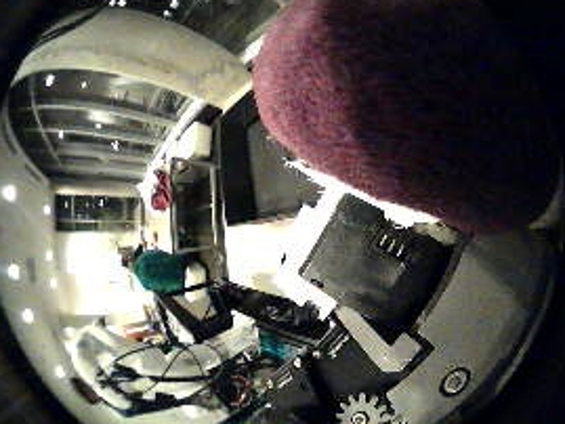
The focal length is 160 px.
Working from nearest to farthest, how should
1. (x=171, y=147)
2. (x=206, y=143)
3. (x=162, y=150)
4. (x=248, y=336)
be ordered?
(x=248, y=336), (x=206, y=143), (x=171, y=147), (x=162, y=150)

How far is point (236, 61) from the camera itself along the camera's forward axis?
3.536ft

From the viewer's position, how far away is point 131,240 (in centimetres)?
397.5

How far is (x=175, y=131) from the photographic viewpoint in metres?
2.319

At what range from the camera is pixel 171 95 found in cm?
220.2

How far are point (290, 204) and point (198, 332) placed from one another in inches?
29.04

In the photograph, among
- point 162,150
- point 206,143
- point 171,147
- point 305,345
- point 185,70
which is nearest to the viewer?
point 305,345

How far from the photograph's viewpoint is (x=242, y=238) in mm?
628

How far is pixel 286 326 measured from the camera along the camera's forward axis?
47.6 cm

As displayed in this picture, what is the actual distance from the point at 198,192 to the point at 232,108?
6.630 feet

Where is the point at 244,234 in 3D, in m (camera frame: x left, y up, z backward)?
(0.150, -0.089, -0.622)

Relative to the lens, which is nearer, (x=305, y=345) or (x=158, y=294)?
(x=305, y=345)

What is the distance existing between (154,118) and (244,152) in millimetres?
3014

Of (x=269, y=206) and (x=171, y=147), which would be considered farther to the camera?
(x=171, y=147)

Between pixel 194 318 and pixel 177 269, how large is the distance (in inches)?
52.07

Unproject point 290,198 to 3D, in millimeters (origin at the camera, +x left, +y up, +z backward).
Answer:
(-26, 42, -485)

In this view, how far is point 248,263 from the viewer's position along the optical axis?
2.001ft

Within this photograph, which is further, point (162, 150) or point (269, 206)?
point (162, 150)

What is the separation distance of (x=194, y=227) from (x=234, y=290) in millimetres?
1369

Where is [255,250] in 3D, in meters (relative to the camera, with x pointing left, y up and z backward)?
(0.102, -0.148, -0.587)

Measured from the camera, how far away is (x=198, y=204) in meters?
2.143

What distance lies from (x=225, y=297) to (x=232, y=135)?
1365mm

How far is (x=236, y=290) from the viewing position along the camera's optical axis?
4.431 ft
